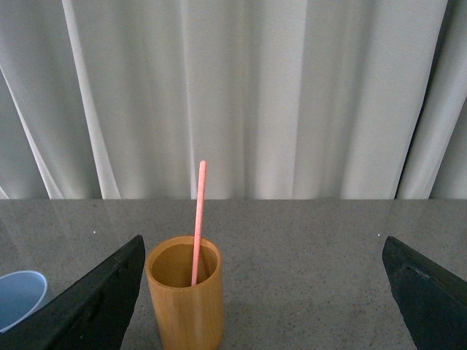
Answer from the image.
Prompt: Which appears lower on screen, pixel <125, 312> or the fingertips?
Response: In the photo, pixel <125, 312> appears lower than the fingertips.

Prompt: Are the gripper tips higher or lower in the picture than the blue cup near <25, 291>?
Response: In the picture, the gripper tips appear higher than the blue cup near <25, 291>.

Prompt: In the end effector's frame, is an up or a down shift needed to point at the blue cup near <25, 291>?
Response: Shift down.

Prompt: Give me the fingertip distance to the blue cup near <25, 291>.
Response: Something like 35.2 cm.

